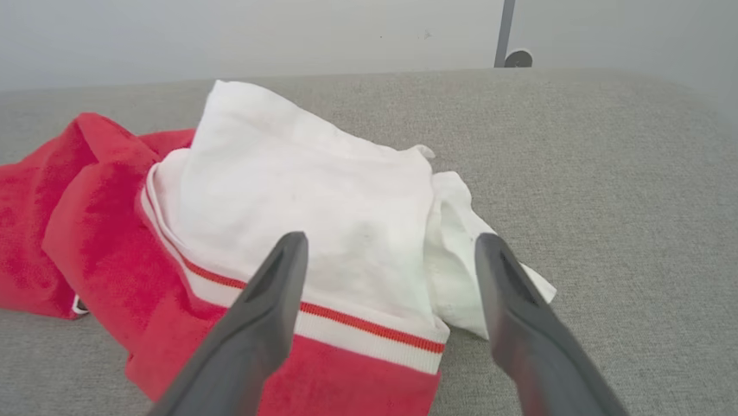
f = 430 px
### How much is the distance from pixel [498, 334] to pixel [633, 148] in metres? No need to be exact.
0.30 m

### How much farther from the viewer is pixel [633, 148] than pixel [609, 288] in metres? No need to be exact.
0.08 m

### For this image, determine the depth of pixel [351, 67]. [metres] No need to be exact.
0.61 m

